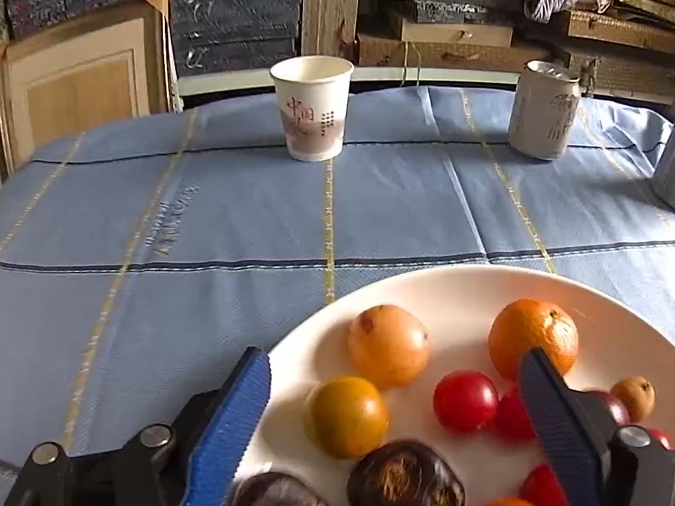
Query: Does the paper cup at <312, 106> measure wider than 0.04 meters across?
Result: Yes
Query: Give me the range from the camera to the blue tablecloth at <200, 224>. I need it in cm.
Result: 29.7 centimeters
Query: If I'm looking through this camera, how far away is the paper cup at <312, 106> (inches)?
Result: 12.9 inches
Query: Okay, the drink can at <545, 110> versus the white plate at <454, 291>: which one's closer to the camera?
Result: The white plate
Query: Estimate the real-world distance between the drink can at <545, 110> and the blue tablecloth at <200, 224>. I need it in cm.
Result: 32.3 centimeters
